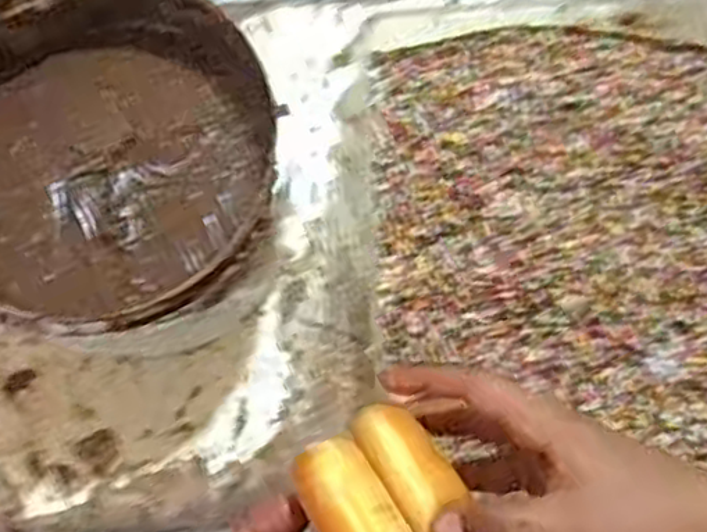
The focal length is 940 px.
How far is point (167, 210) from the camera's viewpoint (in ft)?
1.899

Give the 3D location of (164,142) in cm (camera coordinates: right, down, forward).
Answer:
(-11.7, -7.7, 59.6)

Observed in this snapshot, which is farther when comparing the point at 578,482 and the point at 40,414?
the point at 40,414

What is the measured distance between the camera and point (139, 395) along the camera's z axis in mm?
667

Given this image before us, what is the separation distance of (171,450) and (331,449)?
0.817 ft

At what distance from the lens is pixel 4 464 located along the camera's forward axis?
0.661 meters

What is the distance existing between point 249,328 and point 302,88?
0.194 m

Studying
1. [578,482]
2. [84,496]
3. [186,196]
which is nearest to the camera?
[578,482]

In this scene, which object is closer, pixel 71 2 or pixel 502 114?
pixel 71 2

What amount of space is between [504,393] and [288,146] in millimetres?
359

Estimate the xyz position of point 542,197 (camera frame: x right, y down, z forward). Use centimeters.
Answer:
(13.8, -4.9, 68.2)

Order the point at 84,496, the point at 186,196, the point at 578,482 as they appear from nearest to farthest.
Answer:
the point at 578,482 → the point at 186,196 → the point at 84,496

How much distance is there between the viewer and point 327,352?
0.669 metres

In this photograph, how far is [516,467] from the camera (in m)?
0.458

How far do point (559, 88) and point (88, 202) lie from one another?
1.118 feet

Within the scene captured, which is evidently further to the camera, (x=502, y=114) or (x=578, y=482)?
(x=502, y=114)

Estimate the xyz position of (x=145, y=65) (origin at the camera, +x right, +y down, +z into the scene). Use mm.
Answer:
(-129, -124, 597)

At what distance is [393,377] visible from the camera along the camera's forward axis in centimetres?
44.9

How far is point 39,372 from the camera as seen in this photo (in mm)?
673

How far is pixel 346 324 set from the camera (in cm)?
67.2

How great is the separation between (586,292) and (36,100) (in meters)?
0.384

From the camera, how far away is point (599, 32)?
693 millimetres

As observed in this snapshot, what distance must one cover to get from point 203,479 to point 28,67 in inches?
11.48
